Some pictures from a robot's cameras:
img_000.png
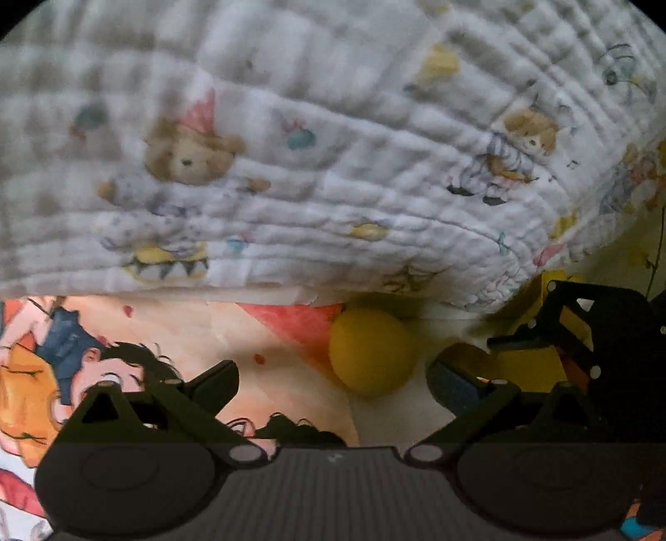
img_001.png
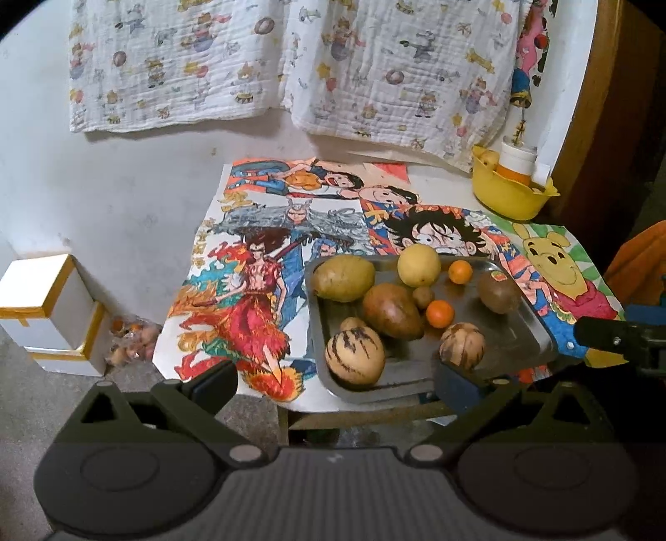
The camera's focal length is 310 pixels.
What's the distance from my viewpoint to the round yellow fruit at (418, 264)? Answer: 36.6 centimeters
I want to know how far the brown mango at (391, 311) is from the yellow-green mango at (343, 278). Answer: 6.3 centimeters
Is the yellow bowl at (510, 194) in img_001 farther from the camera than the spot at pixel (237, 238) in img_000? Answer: Yes
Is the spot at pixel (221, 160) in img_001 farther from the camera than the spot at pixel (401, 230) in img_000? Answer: Yes
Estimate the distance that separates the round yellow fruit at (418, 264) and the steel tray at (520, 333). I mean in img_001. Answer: 16.6 centimeters
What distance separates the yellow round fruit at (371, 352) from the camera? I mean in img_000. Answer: 18.7 centimeters
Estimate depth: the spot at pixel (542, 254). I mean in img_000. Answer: 17.3 centimeters
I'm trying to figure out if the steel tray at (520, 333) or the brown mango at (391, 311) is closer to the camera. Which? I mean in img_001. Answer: The brown mango
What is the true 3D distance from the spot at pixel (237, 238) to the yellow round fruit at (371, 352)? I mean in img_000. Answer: 10.9 centimeters
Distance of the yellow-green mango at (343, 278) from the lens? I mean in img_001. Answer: 32.6 centimeters
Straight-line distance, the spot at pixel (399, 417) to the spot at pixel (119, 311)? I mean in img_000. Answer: 21.2 centimeters
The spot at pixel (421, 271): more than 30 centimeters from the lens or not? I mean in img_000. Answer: No
